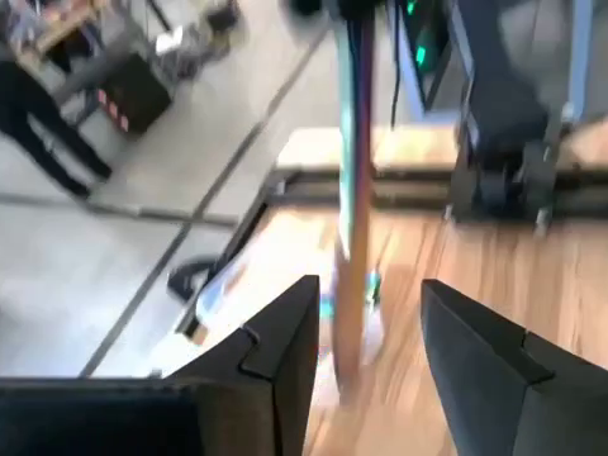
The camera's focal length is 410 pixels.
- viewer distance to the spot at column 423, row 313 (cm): 10.2
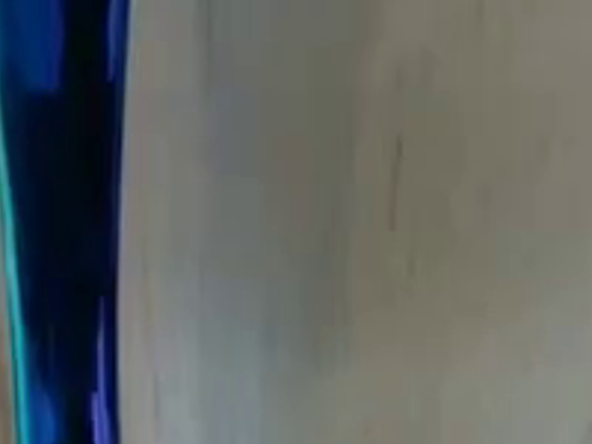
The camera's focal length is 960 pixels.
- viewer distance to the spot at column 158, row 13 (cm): 11.2
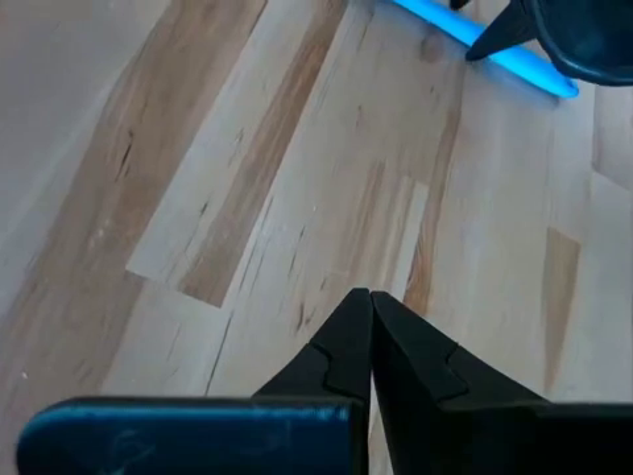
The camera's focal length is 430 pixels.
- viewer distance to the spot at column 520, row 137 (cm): 30.3
